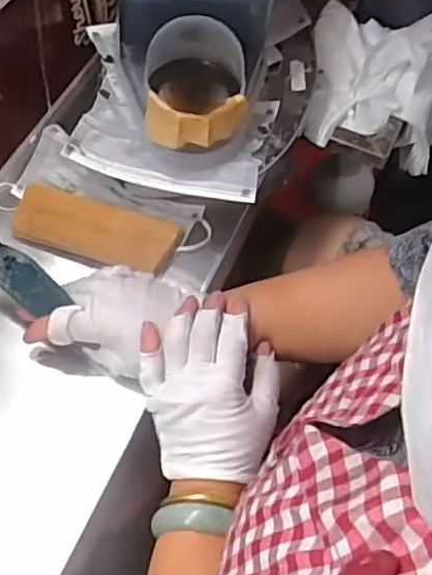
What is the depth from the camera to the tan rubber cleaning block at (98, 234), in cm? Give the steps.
Edges: (16, 207), (175, 253)
Real size parallel to the image plane ≈ 14.9 cm
Size in the image = √((175 - 16)² + (253 - 207)²) = 166 px
Focal length ≈ 640 px
Distance from the camera = focal length × real size / size in the image = 640 × 14.9 / 166 = 57.4 cm
